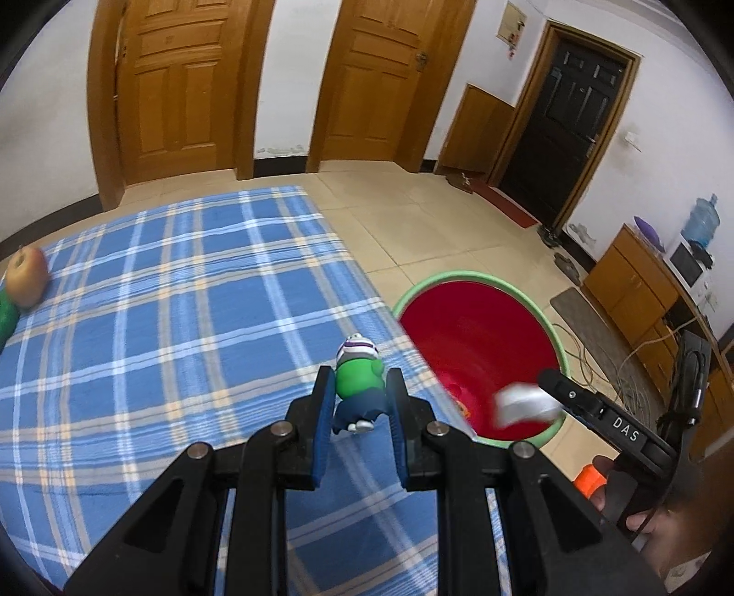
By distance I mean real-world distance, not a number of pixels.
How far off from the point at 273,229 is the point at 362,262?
891mm

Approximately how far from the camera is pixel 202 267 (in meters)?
0.244

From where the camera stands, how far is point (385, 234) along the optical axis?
137.8cm

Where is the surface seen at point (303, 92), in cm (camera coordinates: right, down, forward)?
(-34.4, -118.9, 124.1)

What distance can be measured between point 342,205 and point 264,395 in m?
1.445

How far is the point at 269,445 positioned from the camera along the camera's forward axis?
0.069 meters

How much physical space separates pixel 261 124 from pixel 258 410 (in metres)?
1.634

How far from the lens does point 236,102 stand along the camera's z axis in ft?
4.003

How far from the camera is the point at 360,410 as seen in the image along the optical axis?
4.20 inches

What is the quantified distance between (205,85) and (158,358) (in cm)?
174.6

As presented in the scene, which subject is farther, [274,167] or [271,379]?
[274,167]

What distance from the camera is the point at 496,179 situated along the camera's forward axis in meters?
2.475

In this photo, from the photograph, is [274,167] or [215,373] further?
[274,167]

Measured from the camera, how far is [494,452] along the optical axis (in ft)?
0.230

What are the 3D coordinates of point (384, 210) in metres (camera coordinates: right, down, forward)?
(0.118, -0.528, 1.550)

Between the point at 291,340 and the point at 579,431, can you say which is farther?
the point at 579,431

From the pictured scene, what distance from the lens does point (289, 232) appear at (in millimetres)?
309

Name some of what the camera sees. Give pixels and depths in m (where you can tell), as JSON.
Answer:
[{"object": "packet", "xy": [525, 406], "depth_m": 0.199}, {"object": "apple", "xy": [25, 275]}, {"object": "blue plaid tablecloth", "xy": [161, 321], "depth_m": 0.193}, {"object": "bin", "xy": [464, 276], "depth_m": 0.361}]
